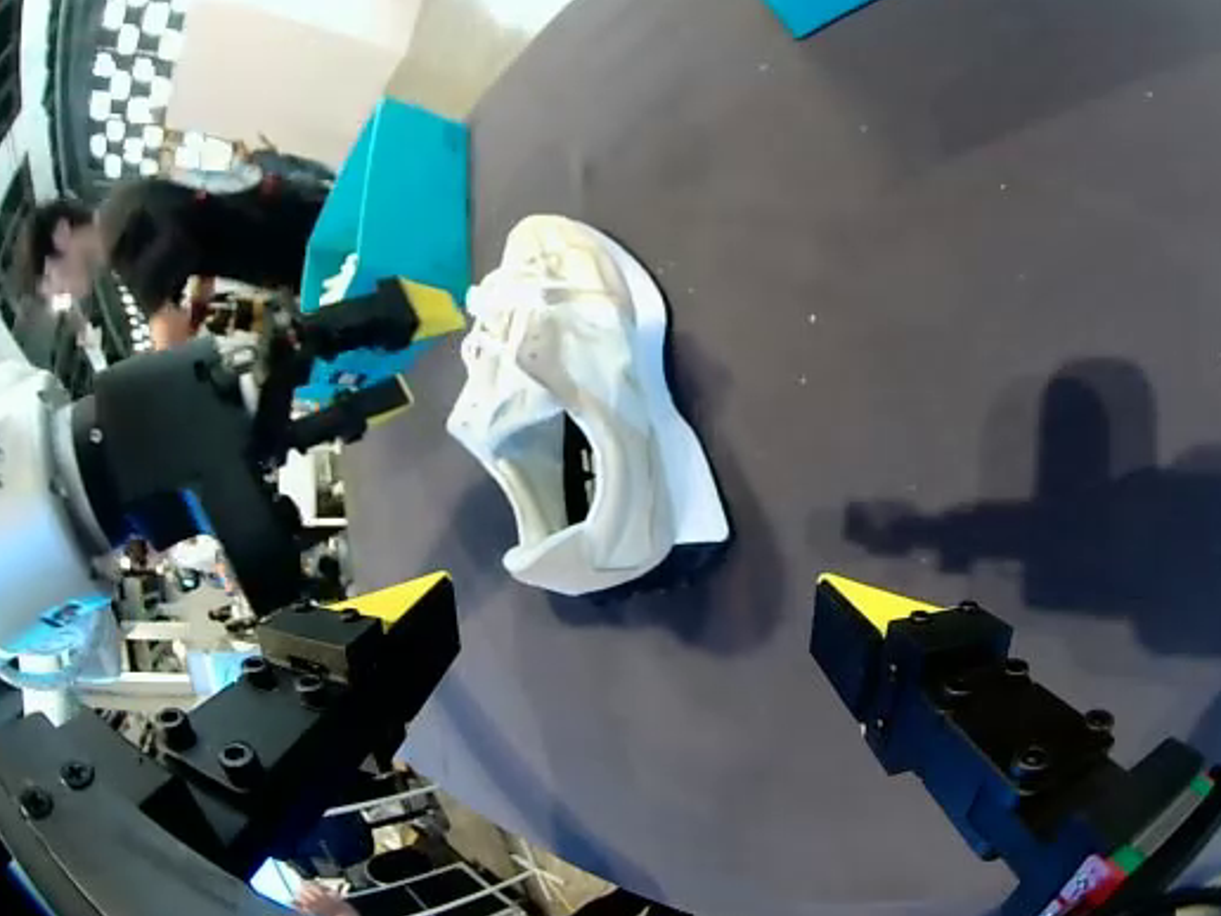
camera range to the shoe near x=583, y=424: 0.255 m
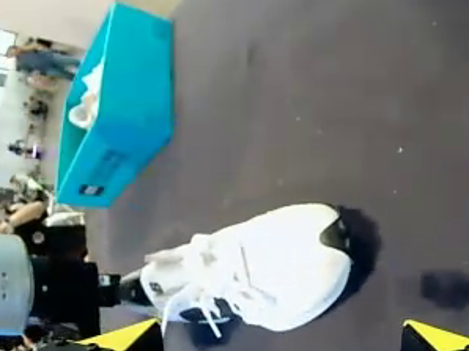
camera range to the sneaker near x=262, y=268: 0.261 m
